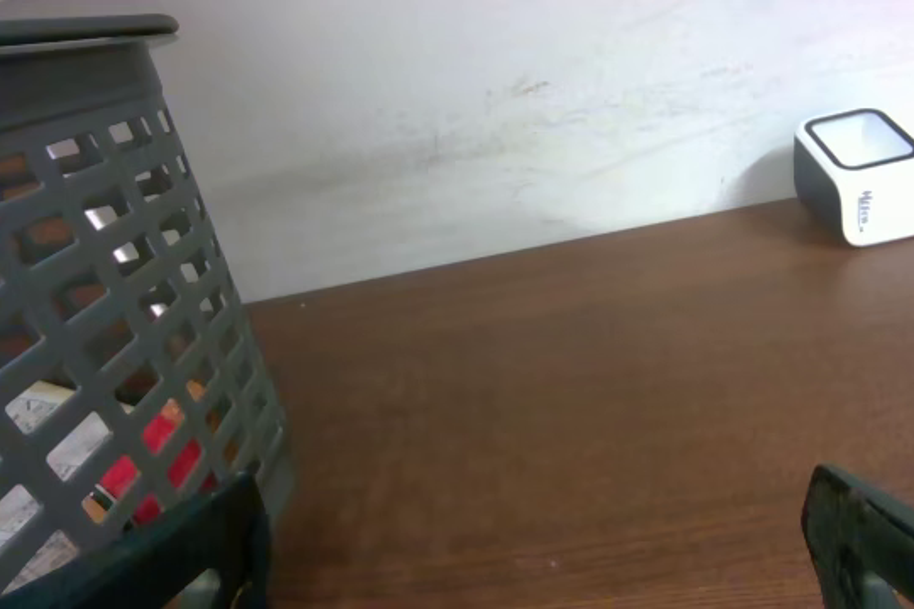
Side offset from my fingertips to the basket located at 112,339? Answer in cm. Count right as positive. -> -18.3
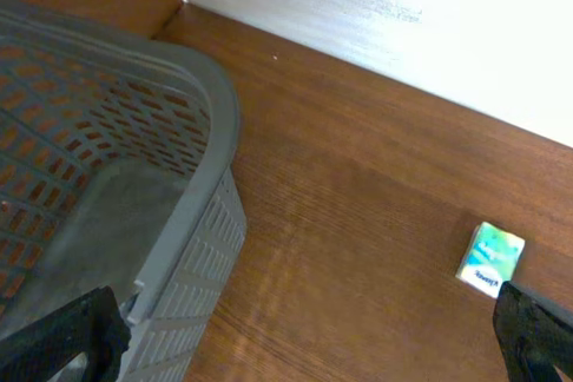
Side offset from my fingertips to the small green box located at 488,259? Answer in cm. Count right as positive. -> 21.2
